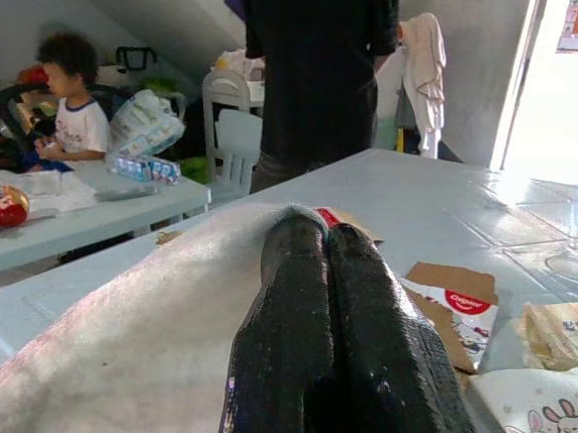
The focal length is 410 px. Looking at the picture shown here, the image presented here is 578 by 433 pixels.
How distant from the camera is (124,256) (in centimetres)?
39.7

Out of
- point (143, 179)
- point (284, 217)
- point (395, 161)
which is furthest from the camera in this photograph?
point (143, 179)

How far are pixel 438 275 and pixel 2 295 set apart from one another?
0.357 metres

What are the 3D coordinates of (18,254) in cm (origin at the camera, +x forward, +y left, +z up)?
(92.4, 61.0, -8.7)

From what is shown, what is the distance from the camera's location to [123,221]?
1.094 m

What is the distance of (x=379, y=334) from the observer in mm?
60

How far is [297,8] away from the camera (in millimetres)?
947

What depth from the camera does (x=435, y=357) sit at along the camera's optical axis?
0.061 metres

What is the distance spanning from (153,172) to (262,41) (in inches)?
22.79

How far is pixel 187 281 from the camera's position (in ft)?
0.326

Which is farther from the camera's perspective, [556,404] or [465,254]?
[465,254]

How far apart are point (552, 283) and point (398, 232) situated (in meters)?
0.161

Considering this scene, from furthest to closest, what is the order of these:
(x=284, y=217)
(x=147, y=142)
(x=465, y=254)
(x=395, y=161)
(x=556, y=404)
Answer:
(x=147, y=142)
(x=395, y=161)
(x=465, y=254)
(x=556, y=404)
(x=284, y=217)

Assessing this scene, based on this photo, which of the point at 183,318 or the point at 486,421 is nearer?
the point at 183,318

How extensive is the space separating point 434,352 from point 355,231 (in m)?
0.032

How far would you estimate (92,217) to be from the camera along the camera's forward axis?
1087mm

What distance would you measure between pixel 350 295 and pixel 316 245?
0.016 m

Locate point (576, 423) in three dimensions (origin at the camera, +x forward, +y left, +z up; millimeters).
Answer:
(195, -137, -99)

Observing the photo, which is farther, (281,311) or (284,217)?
(284,217)

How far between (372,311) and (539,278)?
407 mm

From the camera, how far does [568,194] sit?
654 millimetres

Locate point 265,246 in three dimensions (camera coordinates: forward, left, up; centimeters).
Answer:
(9.4, 0.5, -0.7)

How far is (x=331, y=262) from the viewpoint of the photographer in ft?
0.260
